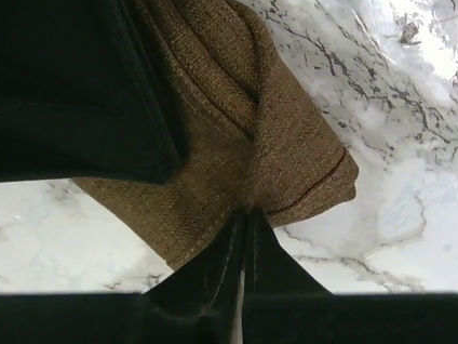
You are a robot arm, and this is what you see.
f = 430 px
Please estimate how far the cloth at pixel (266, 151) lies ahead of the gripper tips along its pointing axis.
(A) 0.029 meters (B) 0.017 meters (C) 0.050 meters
(B)
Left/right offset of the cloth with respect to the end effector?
0.006 meters right
